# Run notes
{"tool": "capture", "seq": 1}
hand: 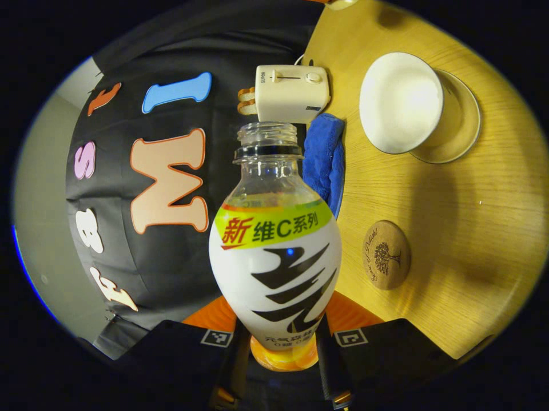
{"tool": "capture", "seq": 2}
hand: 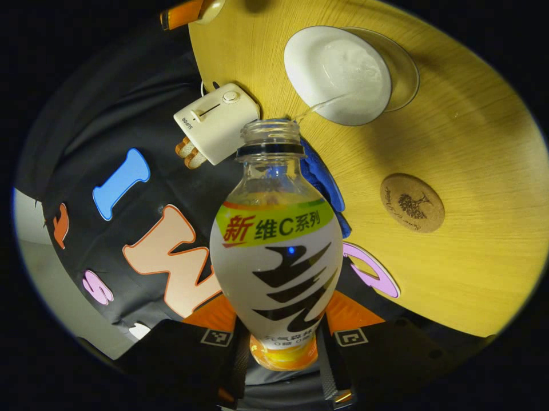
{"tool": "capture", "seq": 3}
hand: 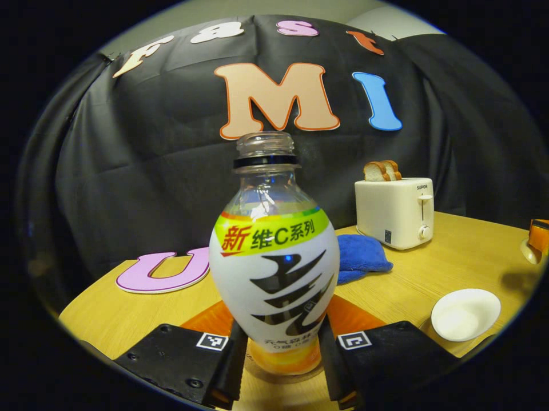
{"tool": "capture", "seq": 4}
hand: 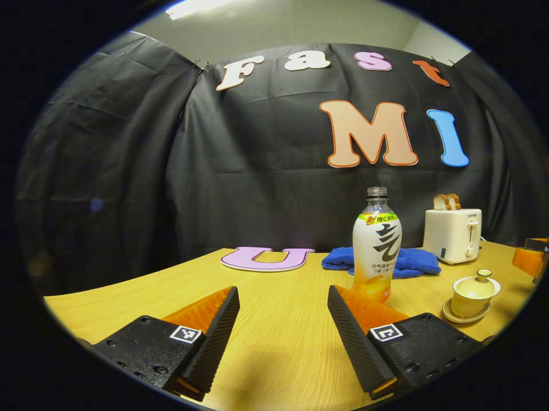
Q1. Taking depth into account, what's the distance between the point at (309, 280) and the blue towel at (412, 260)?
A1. 282 mm

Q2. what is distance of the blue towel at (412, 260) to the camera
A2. 353 mm

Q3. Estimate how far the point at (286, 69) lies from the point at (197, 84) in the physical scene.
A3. 606 mm

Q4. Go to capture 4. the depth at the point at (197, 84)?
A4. 889 mm

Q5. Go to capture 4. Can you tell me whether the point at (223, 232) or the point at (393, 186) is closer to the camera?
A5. the point at (393, 186)

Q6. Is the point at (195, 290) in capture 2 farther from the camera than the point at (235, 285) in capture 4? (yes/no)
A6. yes

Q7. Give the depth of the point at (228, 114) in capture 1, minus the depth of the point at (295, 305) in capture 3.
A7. 514 mm

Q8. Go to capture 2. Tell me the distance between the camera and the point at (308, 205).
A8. 77 mm

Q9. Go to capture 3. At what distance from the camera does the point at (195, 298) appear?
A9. 290 mm

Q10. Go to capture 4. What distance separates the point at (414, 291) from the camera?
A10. 253 mm

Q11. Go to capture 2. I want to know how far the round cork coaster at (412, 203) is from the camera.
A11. 207 mm

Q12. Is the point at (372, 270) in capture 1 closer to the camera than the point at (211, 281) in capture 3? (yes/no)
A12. yes

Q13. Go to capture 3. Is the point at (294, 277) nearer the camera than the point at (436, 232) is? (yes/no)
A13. yes

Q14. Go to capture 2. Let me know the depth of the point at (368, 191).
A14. 296 mm

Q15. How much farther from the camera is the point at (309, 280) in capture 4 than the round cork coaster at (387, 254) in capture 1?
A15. 207 mm

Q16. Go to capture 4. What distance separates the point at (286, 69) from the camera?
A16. 734 mm

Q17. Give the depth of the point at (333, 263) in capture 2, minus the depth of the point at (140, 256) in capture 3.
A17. -486 mm

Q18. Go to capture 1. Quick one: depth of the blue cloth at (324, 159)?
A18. 382 mm

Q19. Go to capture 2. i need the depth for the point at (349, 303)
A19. 91 mm

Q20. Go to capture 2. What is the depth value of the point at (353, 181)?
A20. 316 mm

